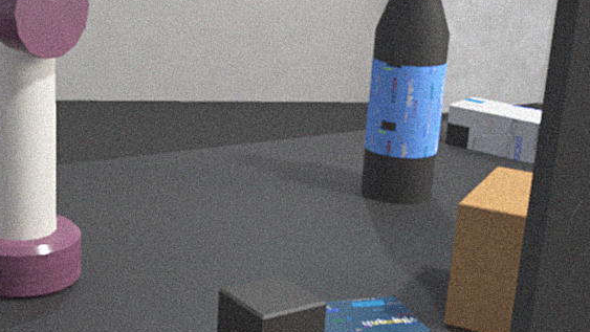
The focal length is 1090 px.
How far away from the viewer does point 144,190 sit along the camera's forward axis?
893mm

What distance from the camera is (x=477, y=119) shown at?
1.06 meters

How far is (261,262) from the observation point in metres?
0.76

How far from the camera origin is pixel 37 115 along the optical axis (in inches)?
25.78

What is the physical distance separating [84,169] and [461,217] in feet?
1.30

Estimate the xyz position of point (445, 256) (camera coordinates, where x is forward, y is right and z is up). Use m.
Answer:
(0.795, 0.109, -0.065)

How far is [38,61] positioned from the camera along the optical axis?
64.6 centimetres

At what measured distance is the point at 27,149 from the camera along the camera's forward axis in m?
0.66

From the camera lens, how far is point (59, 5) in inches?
25.10

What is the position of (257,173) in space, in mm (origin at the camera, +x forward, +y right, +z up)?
(957, -33, -6)

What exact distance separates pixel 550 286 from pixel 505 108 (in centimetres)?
79.1

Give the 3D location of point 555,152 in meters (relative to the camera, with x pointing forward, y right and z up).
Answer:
(0.289, 0.068, 0.003)

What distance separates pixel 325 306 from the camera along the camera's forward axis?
0.60 m

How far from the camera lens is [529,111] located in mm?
1070
